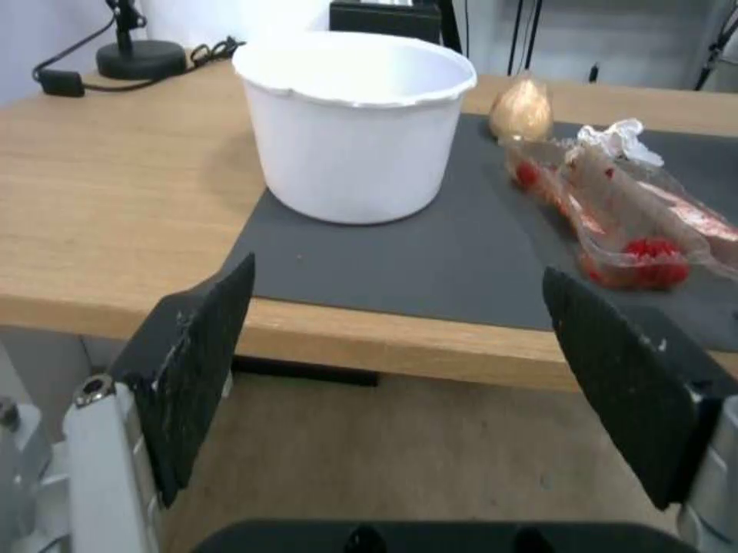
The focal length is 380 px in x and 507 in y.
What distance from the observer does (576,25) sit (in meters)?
2.677

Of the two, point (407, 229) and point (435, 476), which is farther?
point (435, 476)

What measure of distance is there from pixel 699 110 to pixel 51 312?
0.925 m

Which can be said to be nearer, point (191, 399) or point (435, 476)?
point (191, 399)

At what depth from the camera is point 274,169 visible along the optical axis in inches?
13.17

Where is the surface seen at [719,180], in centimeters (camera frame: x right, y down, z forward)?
(40.6, -8.8, 43.0)

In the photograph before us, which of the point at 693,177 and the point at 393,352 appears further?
the point at 693,177

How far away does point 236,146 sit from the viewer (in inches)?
17.80

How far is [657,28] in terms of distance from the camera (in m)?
2.640

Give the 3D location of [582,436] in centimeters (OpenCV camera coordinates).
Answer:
(69.7, 38.1, 121.4)

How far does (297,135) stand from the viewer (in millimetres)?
296

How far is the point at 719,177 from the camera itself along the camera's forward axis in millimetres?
433

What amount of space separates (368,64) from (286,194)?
19.6cm

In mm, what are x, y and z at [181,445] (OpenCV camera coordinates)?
(-43, 29, 86)

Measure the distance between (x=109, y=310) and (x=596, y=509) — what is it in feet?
4.065

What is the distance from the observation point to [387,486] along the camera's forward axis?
1.099 metres

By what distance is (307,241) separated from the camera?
1.070 ft

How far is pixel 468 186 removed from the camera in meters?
0.410

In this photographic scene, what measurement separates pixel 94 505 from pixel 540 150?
462mm

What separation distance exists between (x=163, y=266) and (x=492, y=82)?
632mm

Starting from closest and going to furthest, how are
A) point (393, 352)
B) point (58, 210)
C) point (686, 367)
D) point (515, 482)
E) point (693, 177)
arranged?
point (686, 367)
point (393, 352)
point (58, 210)
point (693, 177)
point (515, 482)

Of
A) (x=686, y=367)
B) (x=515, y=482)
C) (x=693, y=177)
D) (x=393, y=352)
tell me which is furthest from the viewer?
(x=515, y=482)

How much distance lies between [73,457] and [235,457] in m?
1.227
